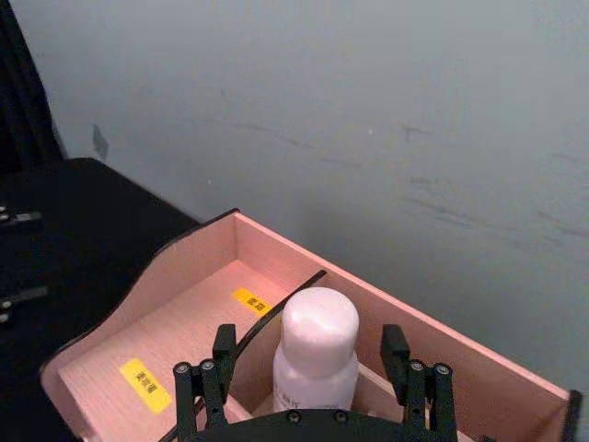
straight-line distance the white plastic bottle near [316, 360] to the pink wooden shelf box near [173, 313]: 181 millimetres
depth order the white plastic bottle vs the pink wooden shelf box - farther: The pink wooden shelf box
